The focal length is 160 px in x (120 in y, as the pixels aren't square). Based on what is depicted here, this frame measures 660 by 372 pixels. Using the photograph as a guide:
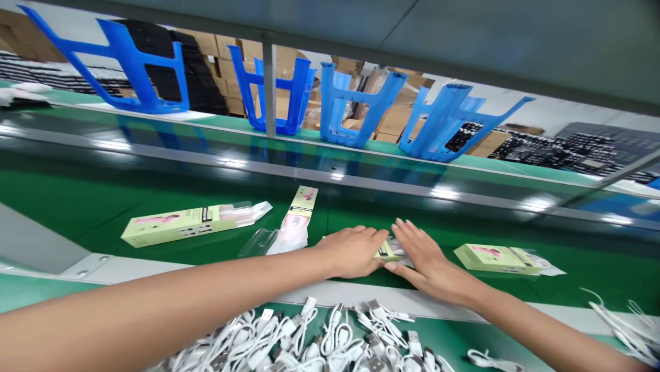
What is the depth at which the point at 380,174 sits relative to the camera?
112.0 centimetres

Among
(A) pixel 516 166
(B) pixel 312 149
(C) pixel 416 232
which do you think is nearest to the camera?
(C) pixel 416 232

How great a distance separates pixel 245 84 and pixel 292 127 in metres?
0.317

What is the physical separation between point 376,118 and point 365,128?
0.264ft

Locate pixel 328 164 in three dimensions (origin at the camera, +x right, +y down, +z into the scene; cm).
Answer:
(-0.9, -18.2, 105.6)

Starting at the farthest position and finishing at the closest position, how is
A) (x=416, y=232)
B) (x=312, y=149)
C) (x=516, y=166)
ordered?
(x=516, y=166) → (x=312, y=149) → (x=416, y=232)

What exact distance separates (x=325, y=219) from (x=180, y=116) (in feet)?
3.902

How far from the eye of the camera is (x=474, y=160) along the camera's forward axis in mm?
1137

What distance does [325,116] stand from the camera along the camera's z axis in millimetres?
878

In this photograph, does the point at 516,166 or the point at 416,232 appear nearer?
the point at 416,232

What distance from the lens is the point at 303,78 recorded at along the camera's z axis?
759 millimetres

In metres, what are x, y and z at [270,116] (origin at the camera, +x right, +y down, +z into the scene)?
(-0.291, -0.445, 0.788)

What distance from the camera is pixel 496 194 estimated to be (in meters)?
1.185

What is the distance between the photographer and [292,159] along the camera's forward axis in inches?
40.07

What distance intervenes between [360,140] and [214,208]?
846 mm

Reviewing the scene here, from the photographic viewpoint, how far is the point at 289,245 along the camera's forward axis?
0.910 ft

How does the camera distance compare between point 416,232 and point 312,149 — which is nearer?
point 416,232

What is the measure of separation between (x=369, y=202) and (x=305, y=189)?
95.3 centimetres

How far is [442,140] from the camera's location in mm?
1076

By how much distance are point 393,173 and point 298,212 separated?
3.027 feet

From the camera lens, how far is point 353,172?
3.634 feet

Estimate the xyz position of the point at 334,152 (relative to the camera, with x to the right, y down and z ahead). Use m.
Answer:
(0.027, -0.262, 0.985)
